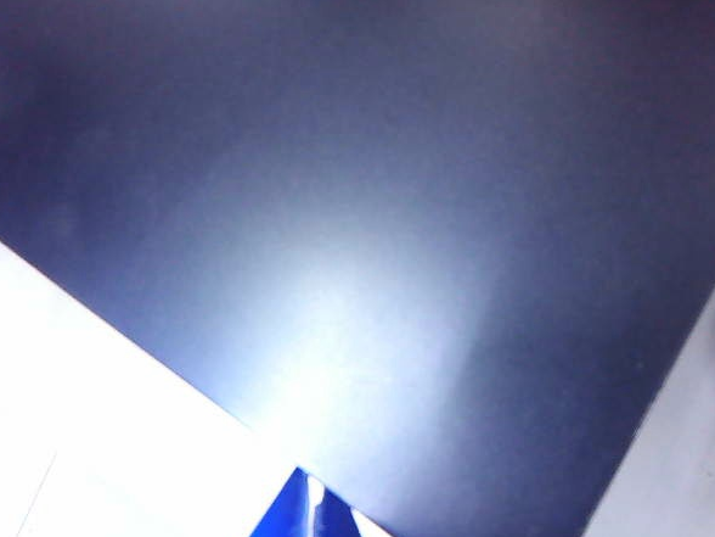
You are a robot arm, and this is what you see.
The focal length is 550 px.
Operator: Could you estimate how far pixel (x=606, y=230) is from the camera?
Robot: It's about 0.090 m away.
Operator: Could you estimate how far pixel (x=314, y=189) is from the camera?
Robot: It's about 0.110 m away.
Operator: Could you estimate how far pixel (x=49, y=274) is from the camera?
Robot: It's about 0.130 m away.
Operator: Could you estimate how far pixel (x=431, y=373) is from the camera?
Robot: It's about 0.095 m away.
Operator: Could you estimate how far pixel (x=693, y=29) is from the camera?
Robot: It's about 0.091 m away.
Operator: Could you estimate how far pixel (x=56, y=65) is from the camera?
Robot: It's about 0.143 m away.
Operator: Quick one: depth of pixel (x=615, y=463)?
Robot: I'd say 0.082 m.
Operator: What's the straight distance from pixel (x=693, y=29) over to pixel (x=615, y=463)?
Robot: Around 0.072 m.
